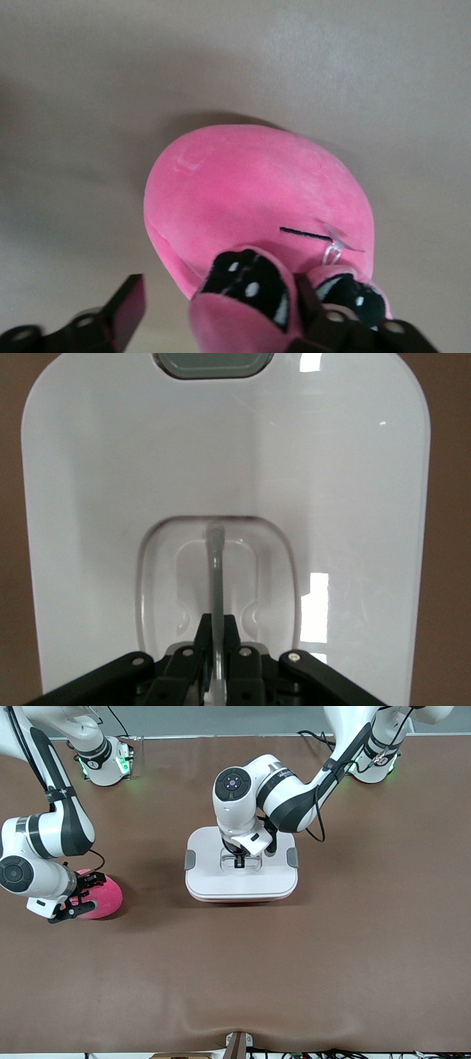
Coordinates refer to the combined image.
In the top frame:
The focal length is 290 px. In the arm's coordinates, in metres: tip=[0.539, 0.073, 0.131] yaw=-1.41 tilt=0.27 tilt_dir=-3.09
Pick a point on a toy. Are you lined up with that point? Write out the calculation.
Toy: at (257, 222)
Spot straight below the gripper: (218, 281)
Offset right in the image ≈ 0.022 m
Offset up in the image ≈ 0.034 m
Image right, in the arm's axes = (cos(yaw), sin(yaw)) = (cos(-1.41), sin(-1.41)) = (0.160, -0.987)
Image up, in the arm's axes = (-sin(yaw), cos(yaw)) = (0.987, 0.160)
Move = offset right × image right + offset up × image up = 0.022 × (0.160, -0.987) + 0.034 × (0.987, 0.160) = (0.037, -0.016) m
Target = tip + move = (0.539, 0.073) + (0.037, -0.016) = (0.576, 0.057) m
Distance to move = √(0.037² + (-0.016)²) = 0.040 m
Lined up (within 0.02 m)? 0.040 ≥ 0.02, so no
